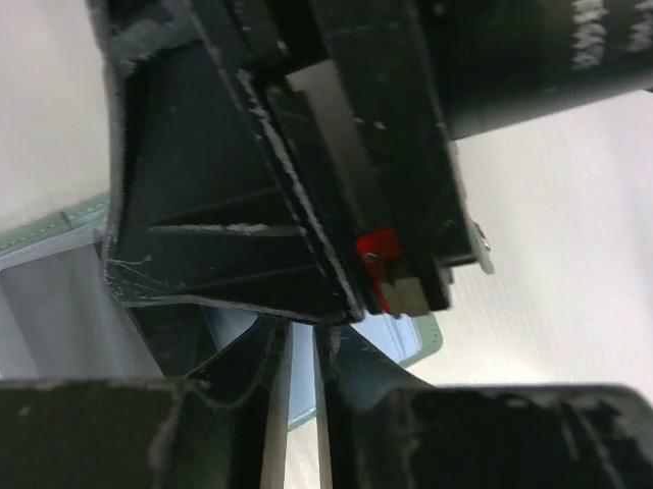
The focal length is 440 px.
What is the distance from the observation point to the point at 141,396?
1.28 inches

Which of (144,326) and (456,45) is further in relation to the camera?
(144,326)

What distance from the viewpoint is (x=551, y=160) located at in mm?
186

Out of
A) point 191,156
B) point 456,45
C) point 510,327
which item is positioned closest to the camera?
point 456,45

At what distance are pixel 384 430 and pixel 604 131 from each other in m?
0.21

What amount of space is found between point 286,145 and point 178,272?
5.7 cm

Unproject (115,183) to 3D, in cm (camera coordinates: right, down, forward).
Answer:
(-4.6, -1.3, 9.5)

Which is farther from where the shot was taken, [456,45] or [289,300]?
[289,300]

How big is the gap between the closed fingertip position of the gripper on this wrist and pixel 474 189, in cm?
8.3

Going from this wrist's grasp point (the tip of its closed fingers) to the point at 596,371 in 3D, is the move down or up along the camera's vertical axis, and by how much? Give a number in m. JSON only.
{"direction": "down", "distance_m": 0.039}

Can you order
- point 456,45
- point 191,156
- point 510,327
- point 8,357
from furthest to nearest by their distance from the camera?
1. point 510,327
2. point 8,357
3. point 191,156
4. point 456,45

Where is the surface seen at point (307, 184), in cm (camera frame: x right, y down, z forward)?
(-0.3, -0.9, 7.0)

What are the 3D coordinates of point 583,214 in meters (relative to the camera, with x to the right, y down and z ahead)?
(0.110, -0.013, 0.193)

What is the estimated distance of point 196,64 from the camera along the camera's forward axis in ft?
0.23

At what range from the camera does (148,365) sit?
0.14m

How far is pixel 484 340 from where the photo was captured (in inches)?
7.26

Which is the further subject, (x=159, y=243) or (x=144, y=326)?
(x=144, y=326)

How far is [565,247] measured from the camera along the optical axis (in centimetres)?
19.2

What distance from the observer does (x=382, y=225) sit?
0.242ft

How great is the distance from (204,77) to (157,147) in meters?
0.02

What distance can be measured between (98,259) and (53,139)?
40 mm

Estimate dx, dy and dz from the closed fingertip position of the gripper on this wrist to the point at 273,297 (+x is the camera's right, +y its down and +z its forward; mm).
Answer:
(-3, -7, -49)

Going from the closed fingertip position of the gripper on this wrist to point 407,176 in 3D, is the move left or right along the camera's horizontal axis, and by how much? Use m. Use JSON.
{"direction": "right", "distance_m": 0.020}

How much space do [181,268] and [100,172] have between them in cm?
5.5

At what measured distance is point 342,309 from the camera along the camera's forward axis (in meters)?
0.09

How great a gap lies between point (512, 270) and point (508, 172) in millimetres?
40

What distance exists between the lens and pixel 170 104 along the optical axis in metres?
0.08
